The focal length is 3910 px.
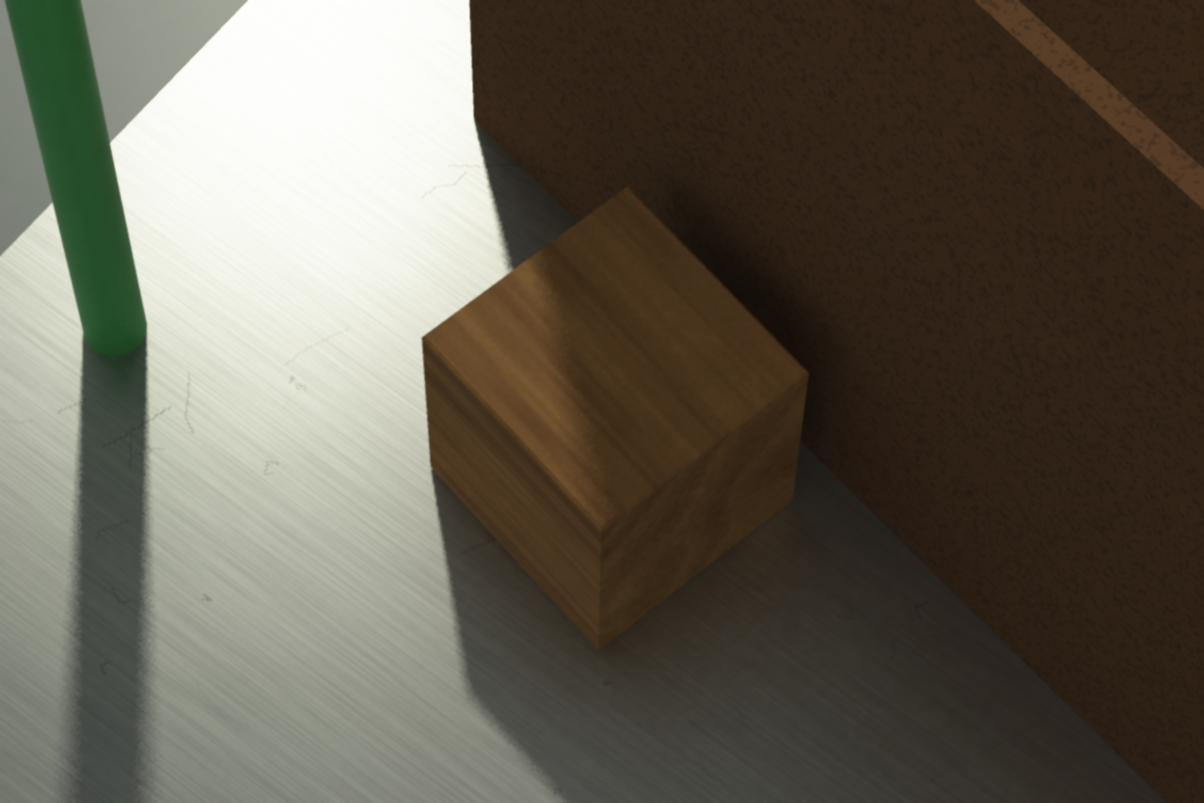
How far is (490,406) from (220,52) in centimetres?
12.2

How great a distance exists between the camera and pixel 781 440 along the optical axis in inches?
25.82

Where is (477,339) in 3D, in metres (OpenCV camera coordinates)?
(-0.020, -0.010, 0.641)

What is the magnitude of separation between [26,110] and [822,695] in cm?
18.4

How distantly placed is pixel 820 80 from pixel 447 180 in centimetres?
14.0

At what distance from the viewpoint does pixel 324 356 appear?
69.6cm

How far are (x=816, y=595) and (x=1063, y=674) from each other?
4.6 cm

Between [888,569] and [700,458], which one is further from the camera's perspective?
[888,569]

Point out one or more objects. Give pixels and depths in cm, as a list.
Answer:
- block [613,416]: 63.6 cm

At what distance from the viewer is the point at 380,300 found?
70.2 centimetres

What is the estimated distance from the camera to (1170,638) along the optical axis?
2.018ft

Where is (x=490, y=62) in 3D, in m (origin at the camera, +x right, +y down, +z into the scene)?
(-0.020, -0.060, 0.693)

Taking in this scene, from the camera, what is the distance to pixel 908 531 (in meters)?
0.676

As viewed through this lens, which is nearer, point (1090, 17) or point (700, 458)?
point (700, 458)

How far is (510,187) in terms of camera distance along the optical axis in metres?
0.712

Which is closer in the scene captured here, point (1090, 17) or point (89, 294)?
point (89, 294)

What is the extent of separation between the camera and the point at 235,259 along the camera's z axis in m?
0.705

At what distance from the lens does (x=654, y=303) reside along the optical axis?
64.5 centimetres
